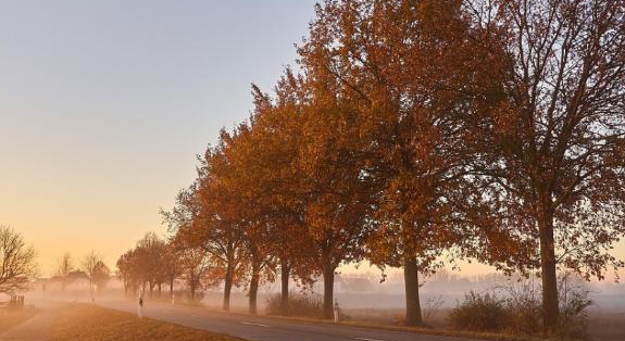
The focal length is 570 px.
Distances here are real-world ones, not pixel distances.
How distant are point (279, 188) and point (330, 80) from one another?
20.9 feet

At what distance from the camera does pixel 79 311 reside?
181ft

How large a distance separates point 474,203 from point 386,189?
383cm

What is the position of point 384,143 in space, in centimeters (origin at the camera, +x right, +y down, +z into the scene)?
(307, -114, 2421)

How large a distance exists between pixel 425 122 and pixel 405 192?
289 cm

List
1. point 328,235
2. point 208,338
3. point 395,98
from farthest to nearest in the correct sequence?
1. point 328,235
2. point 395,98
3. point 208,338

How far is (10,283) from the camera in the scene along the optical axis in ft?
236

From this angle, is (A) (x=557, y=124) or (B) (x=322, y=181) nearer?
(A) (x=557, y=124)

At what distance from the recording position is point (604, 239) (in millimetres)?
19379

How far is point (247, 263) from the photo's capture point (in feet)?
139

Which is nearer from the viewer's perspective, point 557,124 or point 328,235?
point 557,124

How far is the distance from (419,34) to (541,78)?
16.5ft

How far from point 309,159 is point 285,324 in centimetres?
822

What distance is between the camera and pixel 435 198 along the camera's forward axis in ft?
72.5

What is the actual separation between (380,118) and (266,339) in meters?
9.96

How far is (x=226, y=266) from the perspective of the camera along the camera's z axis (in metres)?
47.1

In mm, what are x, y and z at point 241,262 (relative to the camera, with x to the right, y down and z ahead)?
(-5262, 6843, 42603)

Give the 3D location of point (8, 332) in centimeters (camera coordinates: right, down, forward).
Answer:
(-1896, 1012, 3579)

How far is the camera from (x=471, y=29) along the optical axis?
22464mm

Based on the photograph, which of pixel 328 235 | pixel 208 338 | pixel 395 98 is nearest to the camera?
pixel 208 338

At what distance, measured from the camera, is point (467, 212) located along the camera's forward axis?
73.3 feet

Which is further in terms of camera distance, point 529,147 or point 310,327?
point 310,327

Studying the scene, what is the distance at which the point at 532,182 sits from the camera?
20.8 metres
